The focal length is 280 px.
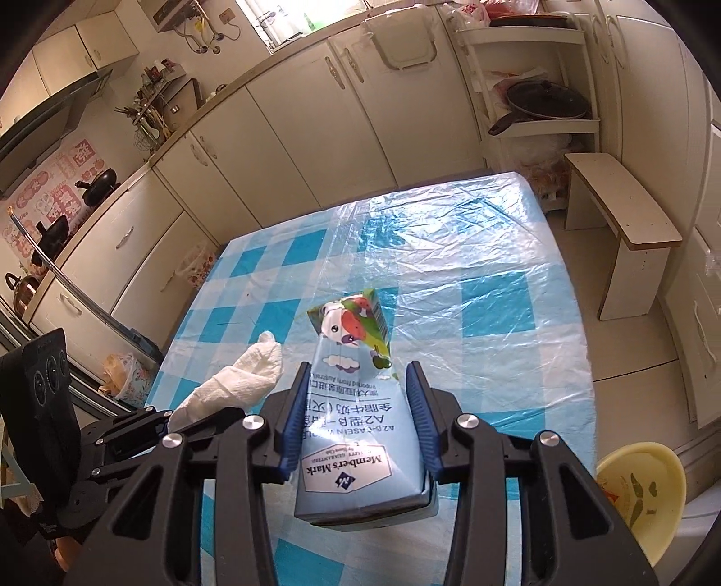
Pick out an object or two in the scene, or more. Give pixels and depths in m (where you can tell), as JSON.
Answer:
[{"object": "low wooden stool", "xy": [627, 226]}, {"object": "yellow bowl", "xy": [640, 487]}, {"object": "light-blue milk carton", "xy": [356, 419], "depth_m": 0.098}, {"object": "towel", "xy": [235, 388], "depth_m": 0.144}]

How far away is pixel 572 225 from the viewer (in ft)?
2.145

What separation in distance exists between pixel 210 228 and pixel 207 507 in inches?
60.51

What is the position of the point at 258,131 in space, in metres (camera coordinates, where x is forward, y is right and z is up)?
(0.917, -0.418, 0.695)

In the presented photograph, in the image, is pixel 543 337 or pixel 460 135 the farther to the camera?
pixel 460 135

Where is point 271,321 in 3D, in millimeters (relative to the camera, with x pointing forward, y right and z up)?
(294, -98, -21)

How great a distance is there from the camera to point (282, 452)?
0.238ft

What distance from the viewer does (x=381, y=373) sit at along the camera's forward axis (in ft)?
0.399

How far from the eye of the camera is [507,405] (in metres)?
0.147

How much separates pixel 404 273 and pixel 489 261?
7.9cm

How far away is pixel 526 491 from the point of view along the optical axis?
59 millimetres

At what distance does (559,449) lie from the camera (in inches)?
2.29

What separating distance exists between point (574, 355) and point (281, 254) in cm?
35.7

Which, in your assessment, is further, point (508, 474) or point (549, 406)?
point (549, 406)

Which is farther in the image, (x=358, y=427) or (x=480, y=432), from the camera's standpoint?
(x=358, y=427)

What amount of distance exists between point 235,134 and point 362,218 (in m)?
0.998

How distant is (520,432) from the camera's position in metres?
0.133

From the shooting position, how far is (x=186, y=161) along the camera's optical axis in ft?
3.376
